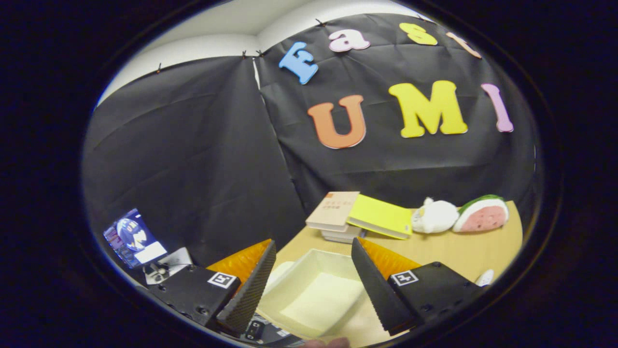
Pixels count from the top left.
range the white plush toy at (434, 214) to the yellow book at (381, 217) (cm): 21.7
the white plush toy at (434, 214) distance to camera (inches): 16.3
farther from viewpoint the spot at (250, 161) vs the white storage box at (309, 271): spot at (250, 161)
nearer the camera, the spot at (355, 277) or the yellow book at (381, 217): spot at (355, 277)
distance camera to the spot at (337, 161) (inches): 32.8
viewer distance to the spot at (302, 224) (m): 1.116
